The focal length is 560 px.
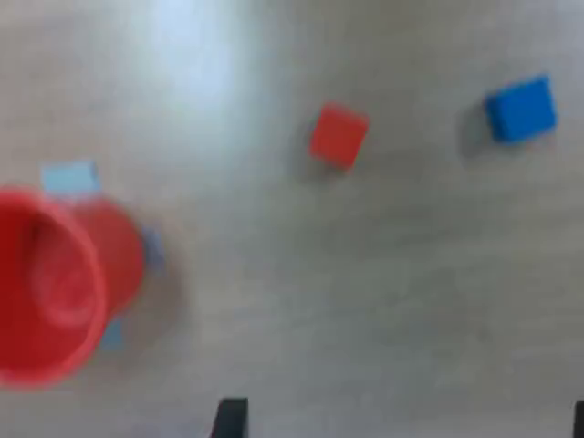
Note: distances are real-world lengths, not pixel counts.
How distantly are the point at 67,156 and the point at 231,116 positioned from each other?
3.99 inches

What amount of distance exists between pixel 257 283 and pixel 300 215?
49 millimetres

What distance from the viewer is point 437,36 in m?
0.302

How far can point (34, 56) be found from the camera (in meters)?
0.325

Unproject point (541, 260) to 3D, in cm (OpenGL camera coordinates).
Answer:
(14.1, -2.2, -31.7)

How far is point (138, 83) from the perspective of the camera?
0.322 metres

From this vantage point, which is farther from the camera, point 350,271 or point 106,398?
point 106,398

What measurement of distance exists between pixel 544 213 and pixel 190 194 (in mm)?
201

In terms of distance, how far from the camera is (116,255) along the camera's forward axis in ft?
0.941

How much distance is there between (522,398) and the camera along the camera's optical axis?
33.0cm

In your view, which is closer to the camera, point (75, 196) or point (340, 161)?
point (340, 161)

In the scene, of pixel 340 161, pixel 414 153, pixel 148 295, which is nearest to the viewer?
pixel 340 161

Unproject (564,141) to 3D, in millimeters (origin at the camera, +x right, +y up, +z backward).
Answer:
(148, 43, -306)

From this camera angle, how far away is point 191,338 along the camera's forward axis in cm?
34.4

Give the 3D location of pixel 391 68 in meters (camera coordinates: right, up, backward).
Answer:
(0.055, 0.083, -0.307)

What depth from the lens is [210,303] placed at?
0.339 meters

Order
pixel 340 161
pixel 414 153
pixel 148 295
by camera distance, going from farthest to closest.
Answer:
pixel 148 295 → pixel 414 153 → pixel 340 161

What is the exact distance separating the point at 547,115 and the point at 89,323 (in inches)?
11.03

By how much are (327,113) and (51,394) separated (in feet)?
0.814

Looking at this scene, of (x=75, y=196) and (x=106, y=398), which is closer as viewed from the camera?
(x=75, y=196)

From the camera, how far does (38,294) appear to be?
1.116 ft

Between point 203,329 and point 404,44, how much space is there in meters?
0.203

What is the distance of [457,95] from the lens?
0.306 m
